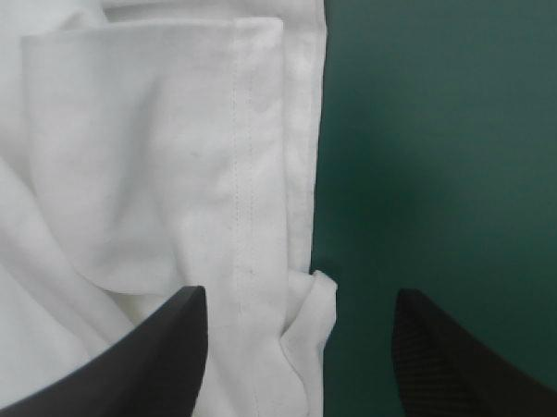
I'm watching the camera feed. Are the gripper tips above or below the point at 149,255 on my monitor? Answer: below
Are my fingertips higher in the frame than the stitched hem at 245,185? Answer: no
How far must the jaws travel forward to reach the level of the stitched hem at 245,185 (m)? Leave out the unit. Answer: 0.078
